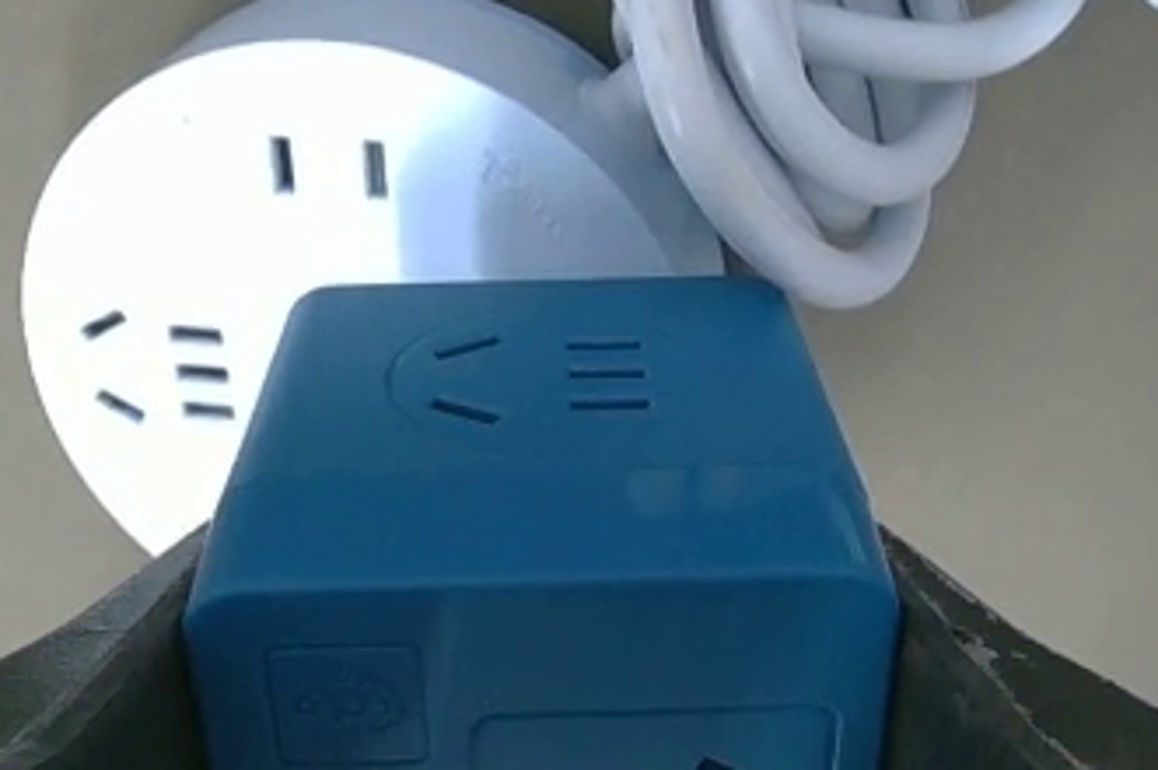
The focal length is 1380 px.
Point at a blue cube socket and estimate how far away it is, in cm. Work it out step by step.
Location: (544, 621)
Endpoints: (199, 679), (891, 657)
Size in the image = √((891 − 199)² + (679 − 657)²) = 692 px
True size ≈ 5.6 cm
Distance = focal length × true size / size in the image = 1380 × 5.6 / 692 = 11.2 cm
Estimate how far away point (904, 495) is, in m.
0.225
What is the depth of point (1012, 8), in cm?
17.1
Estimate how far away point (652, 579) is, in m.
0.109
